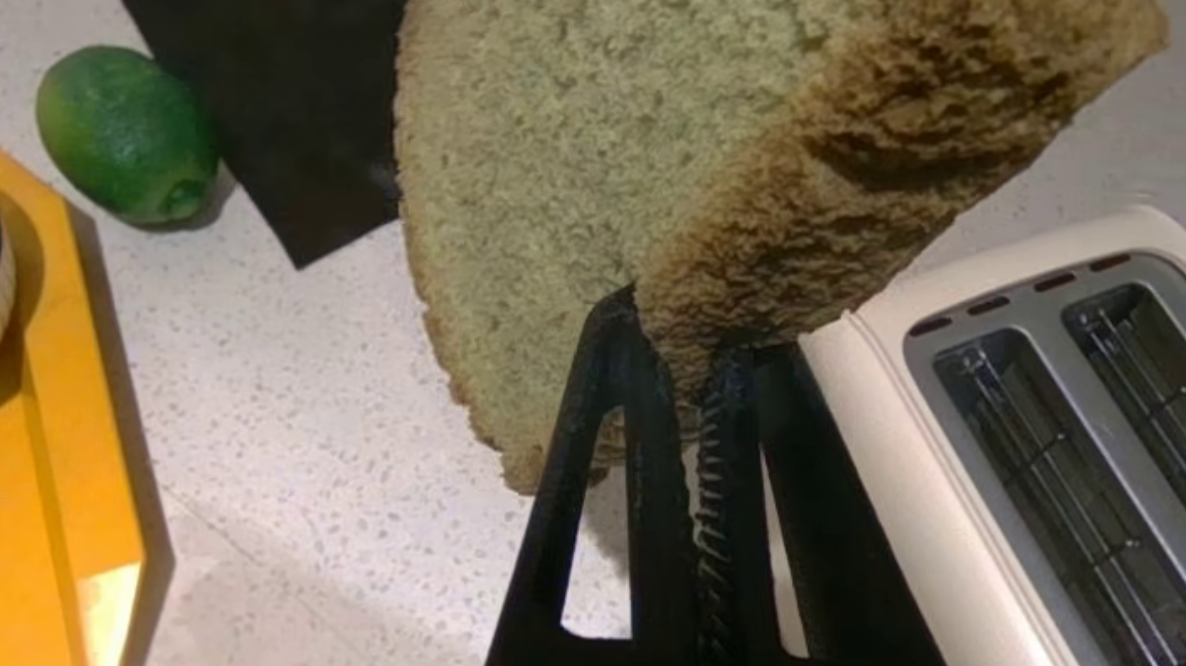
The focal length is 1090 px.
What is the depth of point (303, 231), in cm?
49.1
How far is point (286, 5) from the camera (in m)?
0.54
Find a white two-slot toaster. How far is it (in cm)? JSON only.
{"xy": [1178, 559], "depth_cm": 28.1}
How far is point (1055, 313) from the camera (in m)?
0.31
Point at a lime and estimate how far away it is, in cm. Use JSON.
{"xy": [121, 132], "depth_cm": 43.4}
